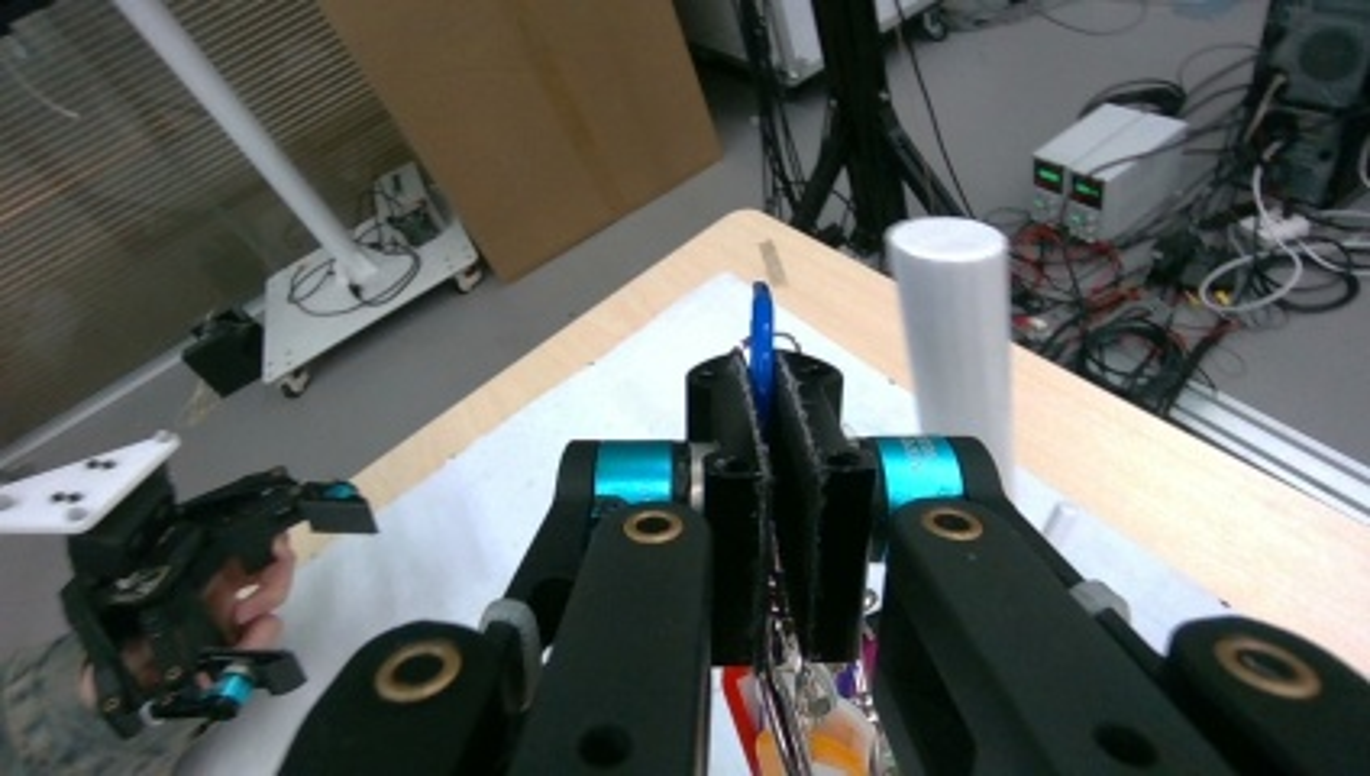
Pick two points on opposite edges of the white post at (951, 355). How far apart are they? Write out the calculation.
True span ≈ 1.8 cm
Endpoints: (909, 357), (1009, 354)
Span in pixels = sqrt((1009 - 909)^2 + (357 - 354)^2) = 100 px
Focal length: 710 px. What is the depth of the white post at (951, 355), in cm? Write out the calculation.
Distance from the camera = focal length * true span / span in pixels = 710 * 1.8 / 100 = 12.8 cm
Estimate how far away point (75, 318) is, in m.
2.061
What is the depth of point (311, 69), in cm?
192.8
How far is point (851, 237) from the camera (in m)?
1.504
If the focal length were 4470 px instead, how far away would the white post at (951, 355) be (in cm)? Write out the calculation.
Distance from the camera = focal length * true span / span in pixels = 4470 * 1.8 / 100 = 80.5 cm
